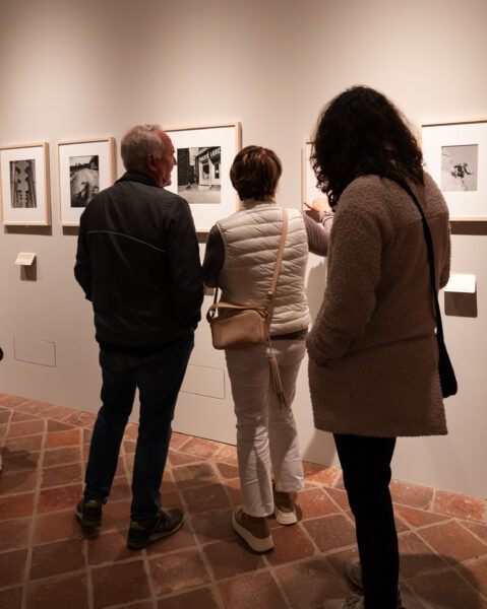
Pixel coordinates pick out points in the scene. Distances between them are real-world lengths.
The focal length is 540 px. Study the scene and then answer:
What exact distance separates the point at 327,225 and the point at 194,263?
762 millimetres

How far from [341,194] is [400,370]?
1.91 feet

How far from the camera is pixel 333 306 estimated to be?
163cm

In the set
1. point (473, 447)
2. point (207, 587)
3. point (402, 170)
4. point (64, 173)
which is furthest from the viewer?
point (64, 173)

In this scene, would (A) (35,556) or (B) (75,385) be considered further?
(B) (75,385)

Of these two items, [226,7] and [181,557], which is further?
[226,7]

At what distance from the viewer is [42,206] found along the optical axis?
14.7 ft

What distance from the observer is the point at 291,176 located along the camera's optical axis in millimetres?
3398

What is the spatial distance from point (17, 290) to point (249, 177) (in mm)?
3133

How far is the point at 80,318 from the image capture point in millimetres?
4449

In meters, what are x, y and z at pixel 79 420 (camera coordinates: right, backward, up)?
(-1.31, -4.34, -0.94)

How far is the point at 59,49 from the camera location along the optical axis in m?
4.23

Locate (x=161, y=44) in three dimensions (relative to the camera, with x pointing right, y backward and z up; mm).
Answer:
(-572, -3756, 1811)

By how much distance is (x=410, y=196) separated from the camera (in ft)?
5.26

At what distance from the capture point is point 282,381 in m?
2.65

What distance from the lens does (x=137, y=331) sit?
246 centimetres

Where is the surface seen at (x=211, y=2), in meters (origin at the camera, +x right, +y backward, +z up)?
(-0.21, -3.52, 1.97)

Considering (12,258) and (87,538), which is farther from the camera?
(12,258)

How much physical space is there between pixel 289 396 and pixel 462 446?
1.19 meters

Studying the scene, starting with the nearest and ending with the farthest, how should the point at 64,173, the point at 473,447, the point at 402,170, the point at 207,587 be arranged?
the point at 402,170, the point at 207,587, the point at 473,447, the point at 64,173

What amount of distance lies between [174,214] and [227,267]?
0.34 meters

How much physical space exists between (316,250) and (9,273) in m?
3.23

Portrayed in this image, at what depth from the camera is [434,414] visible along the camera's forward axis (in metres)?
1.71
